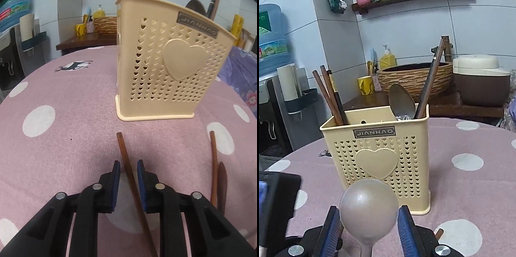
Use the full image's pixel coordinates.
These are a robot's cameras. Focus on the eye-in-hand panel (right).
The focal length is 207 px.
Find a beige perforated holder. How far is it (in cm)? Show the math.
Location: (377, 157)
Opposite edges: (333, 161), (428, 159)
Apparent size = sqrt((428 - 333)**2 + (161 - 159)**2) = 95 px
Real size ~ 13.2 cm
Depth = focal length * real size / apparent size = 207 * 13.2 / 95 = 28.8 cm
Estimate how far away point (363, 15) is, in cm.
110.4
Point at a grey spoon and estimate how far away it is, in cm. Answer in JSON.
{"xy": [368, 208], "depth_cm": 11.7}
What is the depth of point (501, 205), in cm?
27.9
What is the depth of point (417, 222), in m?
0.296
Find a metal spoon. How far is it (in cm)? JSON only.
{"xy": [402, 100], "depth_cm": 27.6}
